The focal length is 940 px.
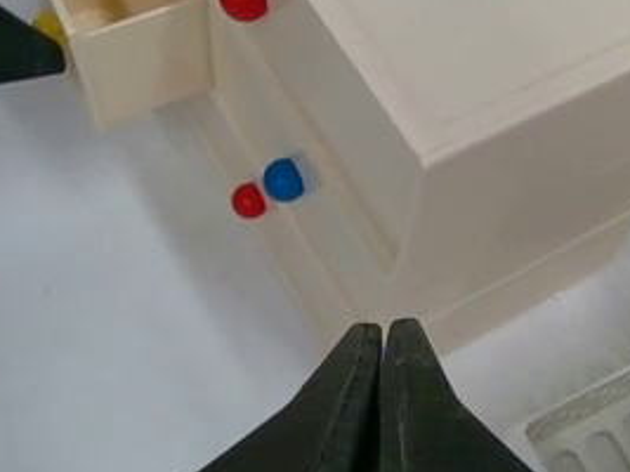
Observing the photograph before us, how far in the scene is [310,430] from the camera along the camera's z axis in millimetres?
98

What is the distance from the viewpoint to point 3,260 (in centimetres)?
51.2

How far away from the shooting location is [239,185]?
1.687ft

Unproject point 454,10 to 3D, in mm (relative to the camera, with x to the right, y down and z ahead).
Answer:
(45, -73, 297)

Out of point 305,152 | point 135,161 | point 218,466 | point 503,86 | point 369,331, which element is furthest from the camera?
point 135,161

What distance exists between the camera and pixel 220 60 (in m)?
0.43

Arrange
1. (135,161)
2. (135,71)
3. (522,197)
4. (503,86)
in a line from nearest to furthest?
(503,86), (522,197), (135,71), (135,161)

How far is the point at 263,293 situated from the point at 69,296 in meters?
0.10

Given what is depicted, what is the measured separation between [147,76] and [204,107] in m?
0.08

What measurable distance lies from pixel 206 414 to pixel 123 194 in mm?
135

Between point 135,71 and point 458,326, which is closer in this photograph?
point 135,71

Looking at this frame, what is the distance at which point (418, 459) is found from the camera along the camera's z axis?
0.292 feet

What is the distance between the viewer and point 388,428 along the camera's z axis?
9.9 cm

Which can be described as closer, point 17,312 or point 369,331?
point 369,331

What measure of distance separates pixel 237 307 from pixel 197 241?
45 mm

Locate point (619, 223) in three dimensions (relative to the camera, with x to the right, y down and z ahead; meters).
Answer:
(0.150, -0.006, 0.448)

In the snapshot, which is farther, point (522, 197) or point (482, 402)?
point (482, 402)

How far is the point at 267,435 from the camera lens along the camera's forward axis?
0.326 ft

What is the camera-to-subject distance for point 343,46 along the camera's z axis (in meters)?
0.29

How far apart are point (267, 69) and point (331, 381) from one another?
0.892 ft

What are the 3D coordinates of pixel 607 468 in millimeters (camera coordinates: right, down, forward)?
(151, 120, 470)

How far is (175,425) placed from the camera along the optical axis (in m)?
0.48

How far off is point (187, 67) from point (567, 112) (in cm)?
20.7
